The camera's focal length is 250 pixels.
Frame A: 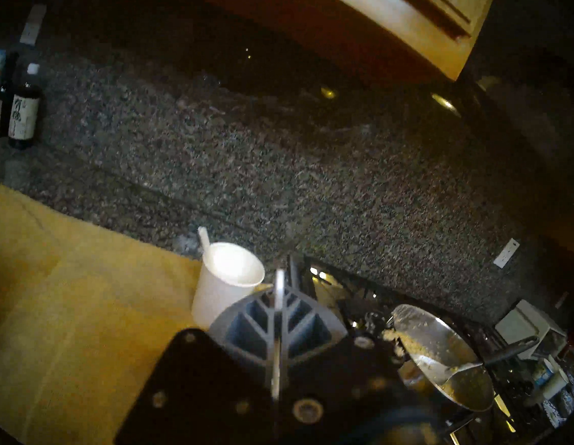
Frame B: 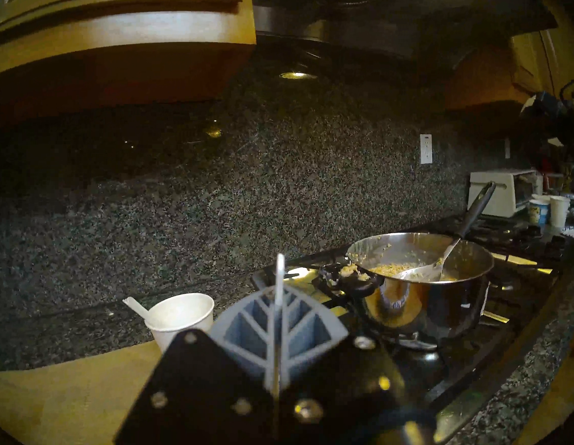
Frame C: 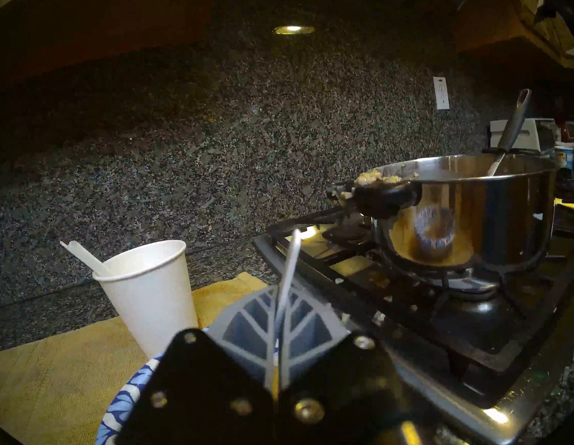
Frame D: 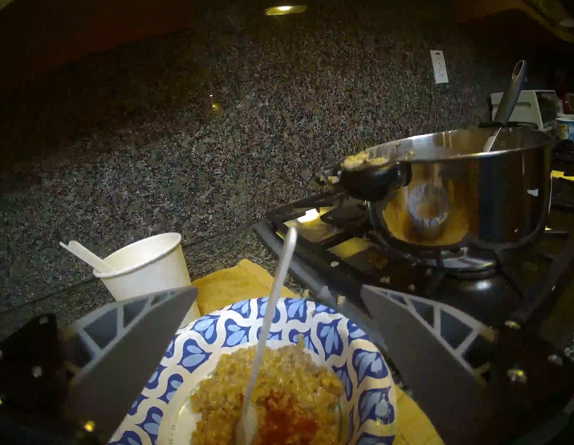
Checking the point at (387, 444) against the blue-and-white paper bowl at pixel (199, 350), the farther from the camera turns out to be the blue-and-white paper bowl at pixel (199, 350).
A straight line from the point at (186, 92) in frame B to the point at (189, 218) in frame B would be 28.9 cm long.
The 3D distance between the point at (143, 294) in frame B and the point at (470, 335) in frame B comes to 66.8 cm.
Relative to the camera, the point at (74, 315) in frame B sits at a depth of 48.9 cm.
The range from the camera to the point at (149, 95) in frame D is 46.4 cm.
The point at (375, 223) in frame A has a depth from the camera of 70.1 cm.
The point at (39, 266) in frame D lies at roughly 43.9 cm from the camera.
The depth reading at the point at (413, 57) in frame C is 70.8 cm.
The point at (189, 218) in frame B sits 59.9 cm from the camera.
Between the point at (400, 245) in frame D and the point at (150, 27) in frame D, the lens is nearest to the point at (400, 245) in frame D.
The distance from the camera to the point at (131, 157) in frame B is 52.2 cm.
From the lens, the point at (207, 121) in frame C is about 51.9 cm away.
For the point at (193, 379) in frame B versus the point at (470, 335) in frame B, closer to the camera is the point at (193, 379) in frame B.
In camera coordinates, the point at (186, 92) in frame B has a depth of 49.8 cm.
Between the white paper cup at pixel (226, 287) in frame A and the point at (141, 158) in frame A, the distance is 46.0 cm.
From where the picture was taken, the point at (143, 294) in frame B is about 57.7 cm away.
